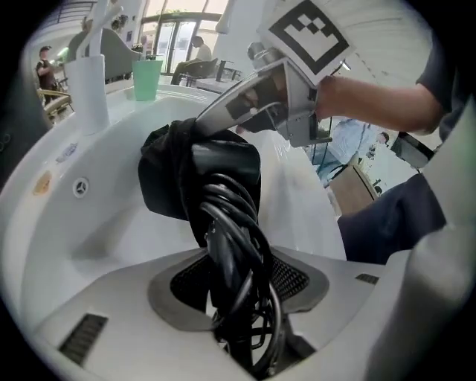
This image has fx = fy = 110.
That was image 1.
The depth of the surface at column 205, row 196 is 4 inches.
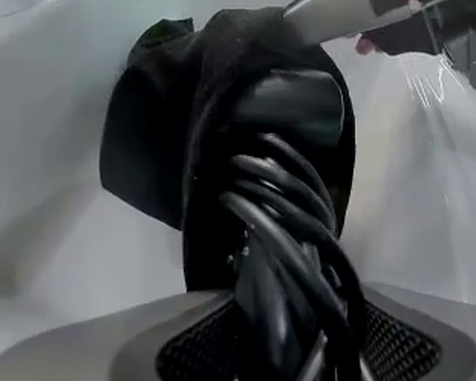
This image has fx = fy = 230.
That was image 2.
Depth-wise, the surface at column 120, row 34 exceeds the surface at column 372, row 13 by 4 inches.
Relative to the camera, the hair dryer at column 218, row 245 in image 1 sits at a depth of 4 inches.
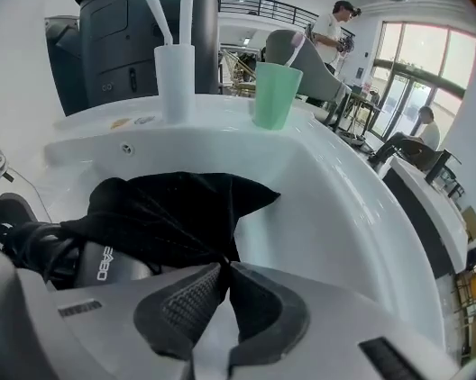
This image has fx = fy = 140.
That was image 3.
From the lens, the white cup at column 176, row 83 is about 6 inches away.
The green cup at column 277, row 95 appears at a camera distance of 6 inches.
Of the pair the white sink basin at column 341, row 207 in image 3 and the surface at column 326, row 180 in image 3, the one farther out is the surface at column 326, row 180 in image 3.
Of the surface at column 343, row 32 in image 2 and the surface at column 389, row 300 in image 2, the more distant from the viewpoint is the surface at column 343, row 32 in image 2.
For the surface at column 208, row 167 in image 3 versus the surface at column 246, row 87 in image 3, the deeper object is the surface at column 246, row 87 in image 3.
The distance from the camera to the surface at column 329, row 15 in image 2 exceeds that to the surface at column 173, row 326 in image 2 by 1 inch.
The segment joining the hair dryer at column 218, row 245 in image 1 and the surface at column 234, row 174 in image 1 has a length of 3 inches.
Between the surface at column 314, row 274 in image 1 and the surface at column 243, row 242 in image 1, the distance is 2 inches.
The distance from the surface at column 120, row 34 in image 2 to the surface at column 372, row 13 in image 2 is 9 inches.
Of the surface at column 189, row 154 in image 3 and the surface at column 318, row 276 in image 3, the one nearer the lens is the surface at column 318, row 276 in image 3.
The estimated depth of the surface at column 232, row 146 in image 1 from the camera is 4 inches.
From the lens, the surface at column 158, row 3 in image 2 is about 9 inches away.
